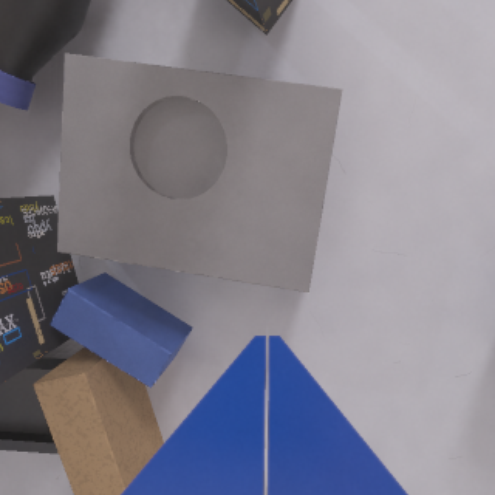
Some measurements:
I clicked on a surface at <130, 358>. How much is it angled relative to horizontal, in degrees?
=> 0
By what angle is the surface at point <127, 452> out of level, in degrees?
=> 90
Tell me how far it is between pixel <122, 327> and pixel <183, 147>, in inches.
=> 3.5
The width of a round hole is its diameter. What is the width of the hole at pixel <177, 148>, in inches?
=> 1.7
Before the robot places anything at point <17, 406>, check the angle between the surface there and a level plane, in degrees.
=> 0
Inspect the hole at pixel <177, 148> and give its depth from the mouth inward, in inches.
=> 0.2
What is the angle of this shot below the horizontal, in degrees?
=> 78
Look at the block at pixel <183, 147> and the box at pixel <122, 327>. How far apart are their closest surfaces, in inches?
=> 0.7
